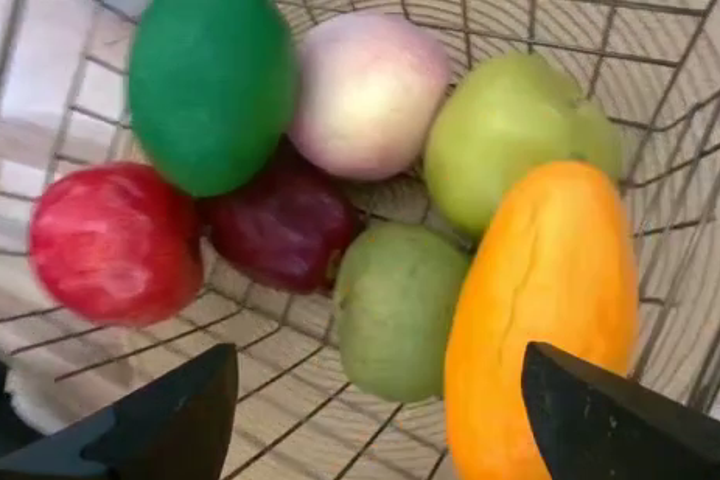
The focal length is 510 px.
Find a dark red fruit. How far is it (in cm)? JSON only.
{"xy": [283, 229], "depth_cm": 22.7}
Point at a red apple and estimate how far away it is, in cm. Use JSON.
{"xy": [114, 243], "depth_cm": 21.0}
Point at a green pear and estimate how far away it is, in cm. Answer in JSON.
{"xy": [394, 309], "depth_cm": 19.9}
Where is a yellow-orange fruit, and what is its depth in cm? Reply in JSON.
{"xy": [546, 330], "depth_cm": 14.4}
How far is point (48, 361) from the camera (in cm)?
38.1
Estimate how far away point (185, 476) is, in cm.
7.7
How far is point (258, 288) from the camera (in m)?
0.303
